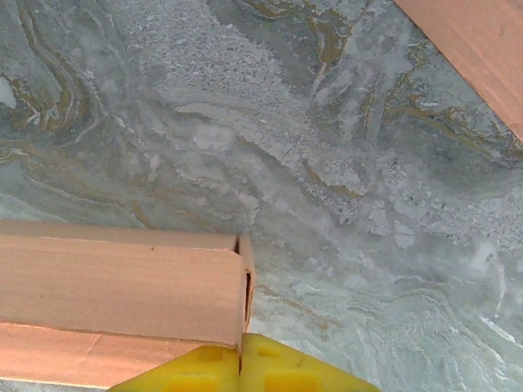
Q1. Should the end effector go left or right so it's aligned with the box near (x=90, y=289)?
A1. left

Q2. how far ahead of the gripper tips is the box near (x=90, y=289) along its axis
Report lengths in millimeters. Digits only.
A2. 13

Q3. What vertical offset, in the gripper frame, lies between the box near (x=90, y=289) and the gripper's approach axis, in millimeters? Digits only. Count up as positive.
A3. 12

